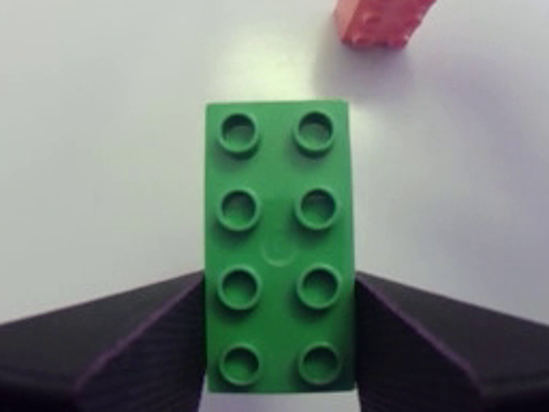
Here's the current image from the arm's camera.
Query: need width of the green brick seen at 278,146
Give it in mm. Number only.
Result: 30
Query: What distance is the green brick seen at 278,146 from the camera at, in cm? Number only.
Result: 10.0
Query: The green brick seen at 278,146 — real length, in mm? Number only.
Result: 60
